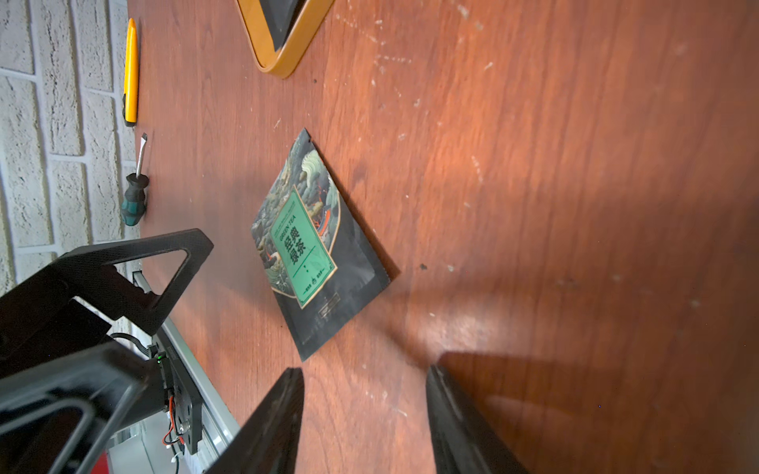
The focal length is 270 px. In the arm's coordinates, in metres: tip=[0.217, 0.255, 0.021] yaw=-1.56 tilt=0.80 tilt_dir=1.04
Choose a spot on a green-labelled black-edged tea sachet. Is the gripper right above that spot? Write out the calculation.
Green-labelled black-edged tea sachet: at (325, 270)
Where the gripper would land: (394, 364)
Error right in the image: about -0.042 m
Error up in the image: about 0.029 m
Image right, in the arm's axes = (cos(yaw), sin(yaw)) = (cos(-1.56), sin(-1.56)) = (0.011, -1.000)
Image up, in the arm's axes = (-sin(yaw), cos(yaw)) = (1.000, 0.011)
Move = error right * image right + error up * image up = -0.042 * (0.011, -1.000) + 0.029 * (1.000, 0.011) = (0.029, 0.042) m
Goal = tip + move = (0.217, 0.255) + (0.029, 0.042) = (0.246, 0.297) m
Distance to move = sqrt(0.029^2 + 0.042^2) = 0.051 m
Lined up (within 0.02 m)? 0.051 >= 0.02, so no
